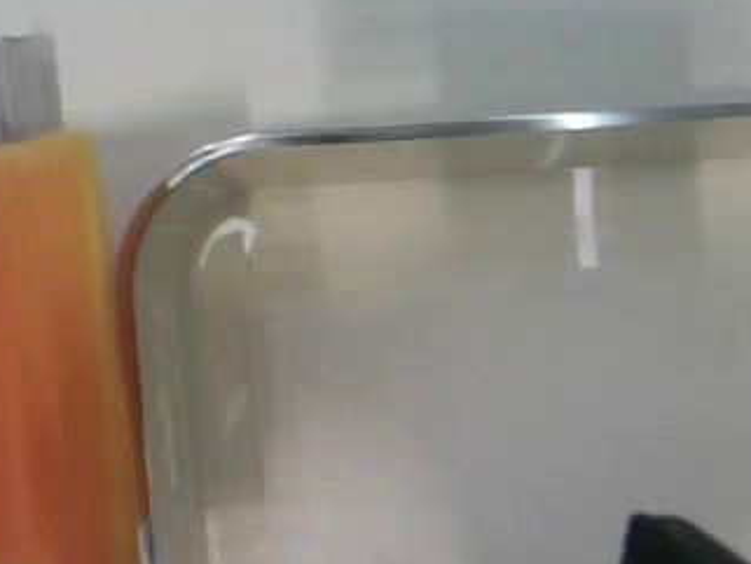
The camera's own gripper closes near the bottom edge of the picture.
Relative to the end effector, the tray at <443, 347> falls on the right.
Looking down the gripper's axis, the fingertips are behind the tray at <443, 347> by 0.118m.
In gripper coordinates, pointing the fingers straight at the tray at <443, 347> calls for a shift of 0.037m to the right and 0.028m down.
